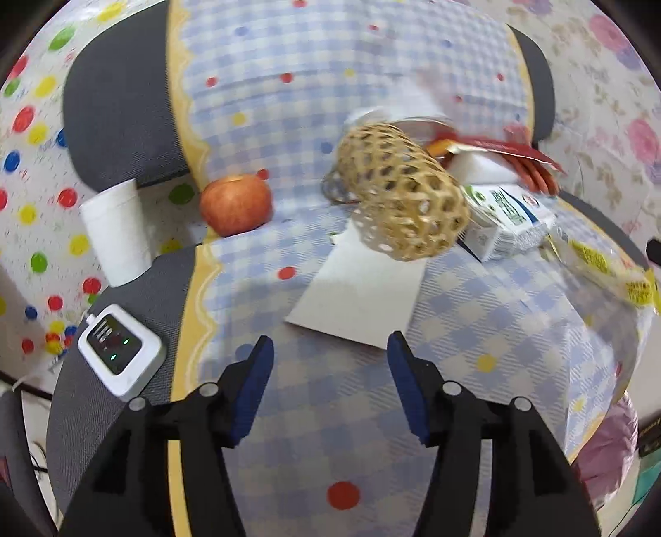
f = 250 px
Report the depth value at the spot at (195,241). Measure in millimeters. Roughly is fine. Roughly 450 mm
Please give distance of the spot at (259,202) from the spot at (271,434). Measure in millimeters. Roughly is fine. Roughly 220 mm
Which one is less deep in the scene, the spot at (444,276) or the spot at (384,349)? The spot at (384,349)
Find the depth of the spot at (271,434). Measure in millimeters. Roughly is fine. Roughly 116 mm
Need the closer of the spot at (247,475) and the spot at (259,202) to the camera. The spot at (247,475)
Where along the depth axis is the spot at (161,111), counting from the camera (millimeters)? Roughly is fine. Roughly 190 mm
